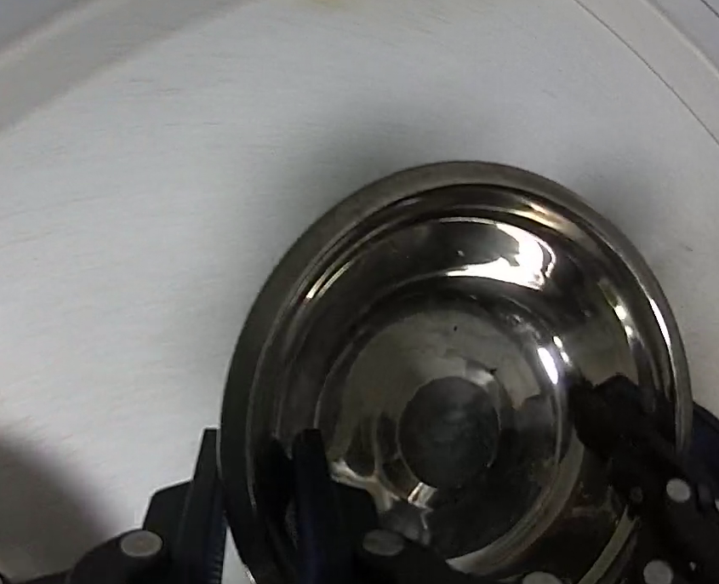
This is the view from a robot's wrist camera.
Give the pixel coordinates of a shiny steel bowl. 458,381
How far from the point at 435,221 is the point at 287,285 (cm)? 4.7 cm.
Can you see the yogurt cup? No.
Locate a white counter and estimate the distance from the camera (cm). 100,245, 27.5 cm
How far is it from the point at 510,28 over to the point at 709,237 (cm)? 24.0 cm.
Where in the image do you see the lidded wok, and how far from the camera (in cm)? Not visible.
